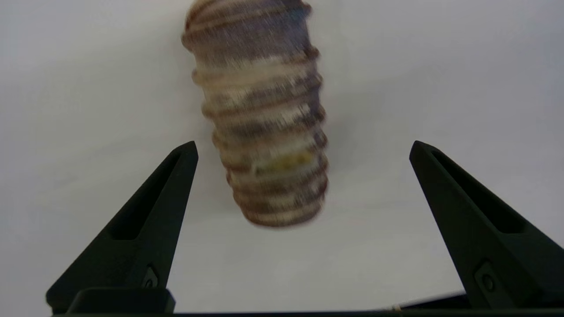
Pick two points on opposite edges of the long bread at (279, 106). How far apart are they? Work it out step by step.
Actual span ≈ 6.2 cm
Edges: (208, 119), (320, 100)
Apparent span = √((320 - 208)² + (119 - 100)²) = 114 px
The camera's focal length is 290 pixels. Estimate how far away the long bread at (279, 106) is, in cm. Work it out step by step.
Depth = focal length × actual span / apparent span = 290 × 6.2 / 114 = 15.8 cm
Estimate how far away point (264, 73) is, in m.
0.14
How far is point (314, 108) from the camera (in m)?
0.15
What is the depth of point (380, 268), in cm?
27.3
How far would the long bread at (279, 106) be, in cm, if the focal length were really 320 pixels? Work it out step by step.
Depth = focal length × actual span / apparent span = 320 × 6.2 / 114 = 17.4 cm
